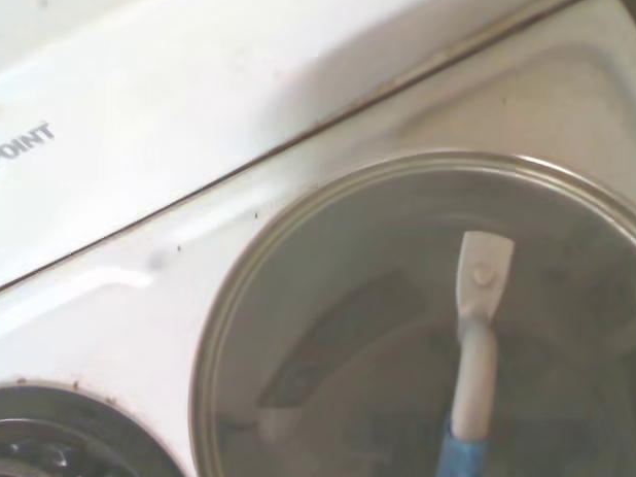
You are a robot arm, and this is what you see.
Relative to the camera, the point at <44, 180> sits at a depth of 242 millimetres.
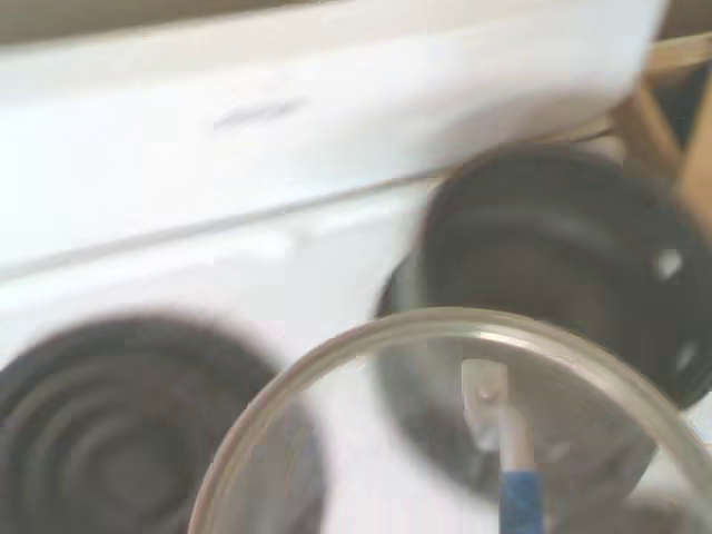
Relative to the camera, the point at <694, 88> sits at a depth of 475 millimetres.
